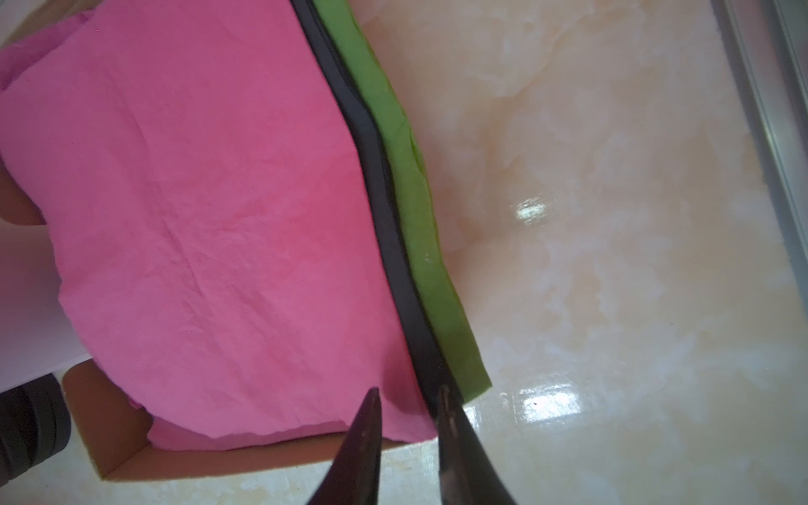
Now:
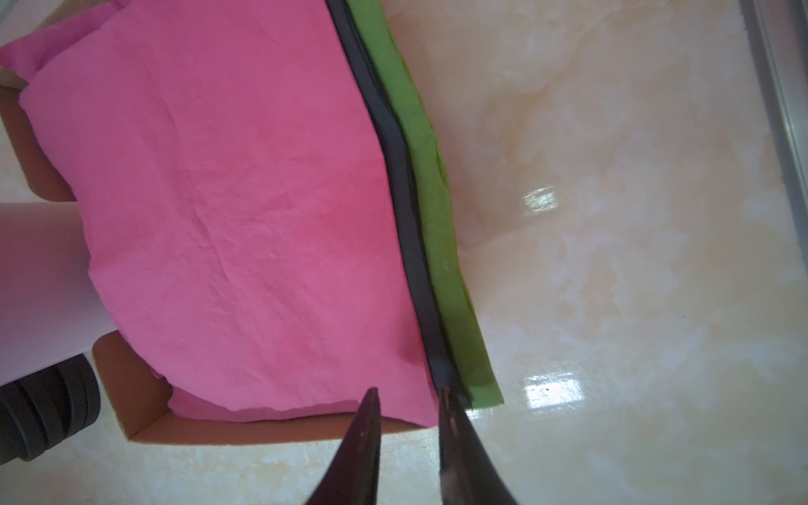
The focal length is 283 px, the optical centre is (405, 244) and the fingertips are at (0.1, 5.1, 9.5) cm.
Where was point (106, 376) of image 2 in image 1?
[78, 409]
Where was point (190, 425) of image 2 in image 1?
[171, 457]
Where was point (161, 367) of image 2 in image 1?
[138, 395]
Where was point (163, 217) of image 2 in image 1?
[134, 233]
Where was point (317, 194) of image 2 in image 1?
[291, 195]
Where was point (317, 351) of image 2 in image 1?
[298, 366]
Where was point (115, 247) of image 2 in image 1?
[86, 268]
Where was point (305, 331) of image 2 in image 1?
[285, 345]
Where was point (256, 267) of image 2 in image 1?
[231, 279]
